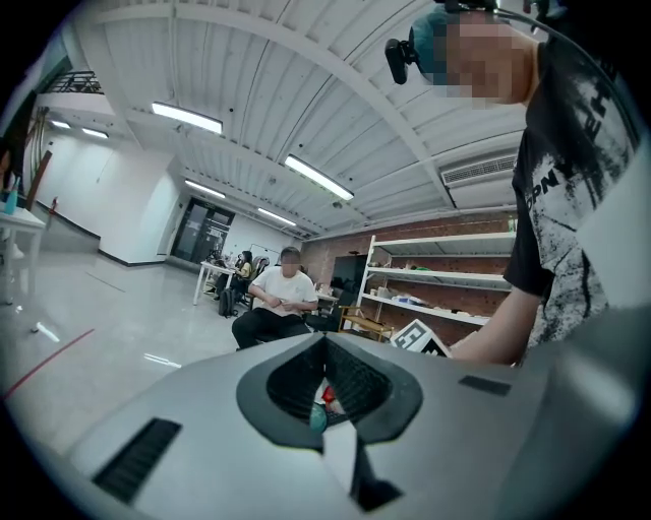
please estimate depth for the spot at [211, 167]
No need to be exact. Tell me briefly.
Approximately 3.0 metres.
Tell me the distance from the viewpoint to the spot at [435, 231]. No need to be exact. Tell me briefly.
Looks like 2.3 metres.
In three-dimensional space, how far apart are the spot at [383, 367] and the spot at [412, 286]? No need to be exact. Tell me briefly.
Somewhere around 2.7 metres.
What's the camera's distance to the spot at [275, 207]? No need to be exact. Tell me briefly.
4.6 metres or so.
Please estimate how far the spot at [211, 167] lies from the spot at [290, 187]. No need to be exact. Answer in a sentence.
I'd say 2.2 metres.
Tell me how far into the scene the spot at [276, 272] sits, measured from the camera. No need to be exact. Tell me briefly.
Looks like 1.5 metres.
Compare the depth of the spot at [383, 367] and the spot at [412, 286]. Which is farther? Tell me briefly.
Looks like the spot at [412, 286].
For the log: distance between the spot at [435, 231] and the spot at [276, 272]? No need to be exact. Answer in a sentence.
I'd say 2.6 metres.
